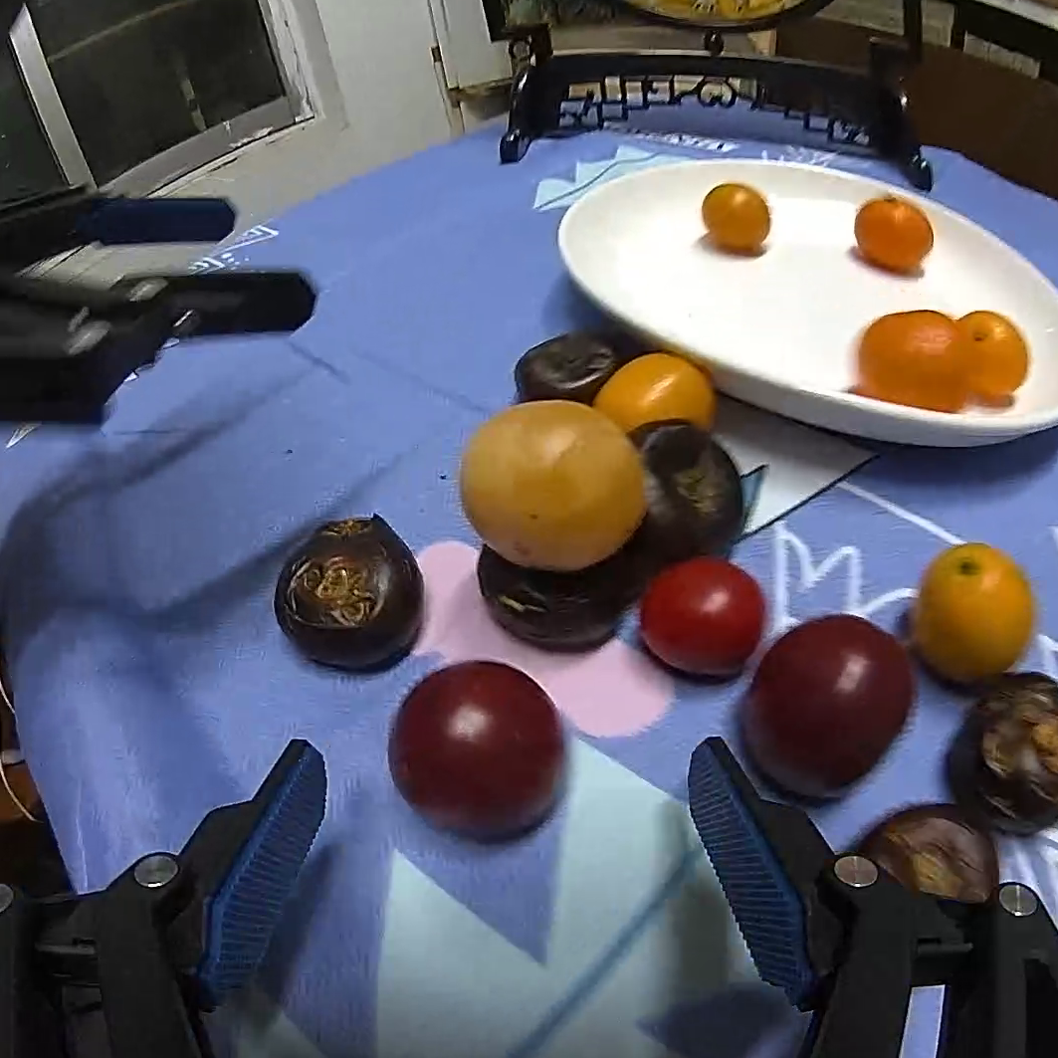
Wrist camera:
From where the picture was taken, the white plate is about 22.5cm away.
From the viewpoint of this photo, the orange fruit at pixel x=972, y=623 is 11.4cm away.
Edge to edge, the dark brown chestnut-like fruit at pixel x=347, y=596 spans 4.0cm.
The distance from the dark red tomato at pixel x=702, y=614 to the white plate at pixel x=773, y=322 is 16.4cm.
